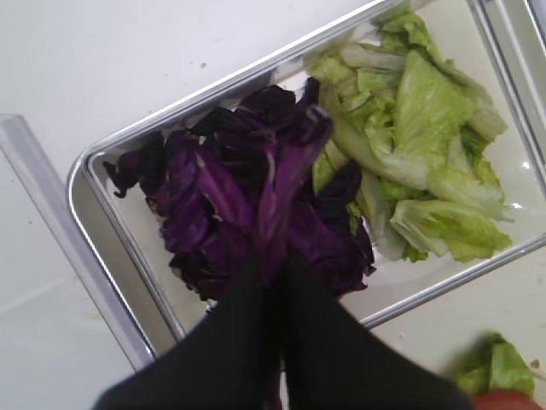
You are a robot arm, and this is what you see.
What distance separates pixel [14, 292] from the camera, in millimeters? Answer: 241 millimeters from the camera.
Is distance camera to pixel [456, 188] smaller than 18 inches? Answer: Yes
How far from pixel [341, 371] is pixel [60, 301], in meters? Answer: 0.228 meters or so.
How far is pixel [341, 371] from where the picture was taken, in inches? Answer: Estimated at 2.4 inches.
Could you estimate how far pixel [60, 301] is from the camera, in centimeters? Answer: Estimated at 24.3 centimeters.
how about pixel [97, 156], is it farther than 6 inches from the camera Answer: Yes
